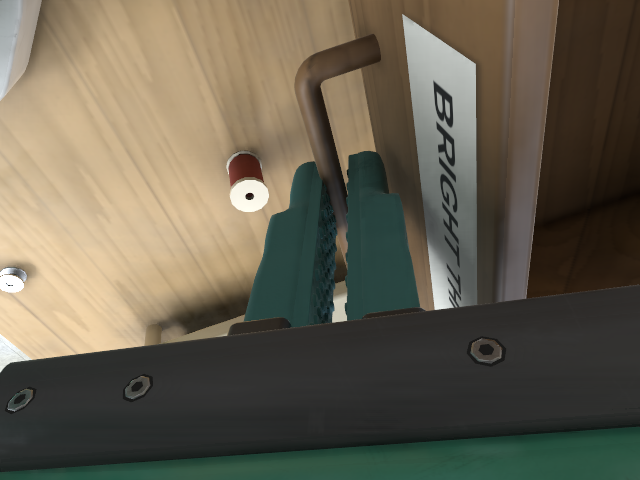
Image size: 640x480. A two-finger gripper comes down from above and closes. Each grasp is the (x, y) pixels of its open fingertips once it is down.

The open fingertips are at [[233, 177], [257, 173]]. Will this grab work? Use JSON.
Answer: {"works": false, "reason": "too_narrow"}

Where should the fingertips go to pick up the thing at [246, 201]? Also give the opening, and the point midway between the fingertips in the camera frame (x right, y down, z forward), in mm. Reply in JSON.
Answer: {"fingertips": [[214, 180], [276, 170]], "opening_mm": 50, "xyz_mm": [-61, -53, 364]}

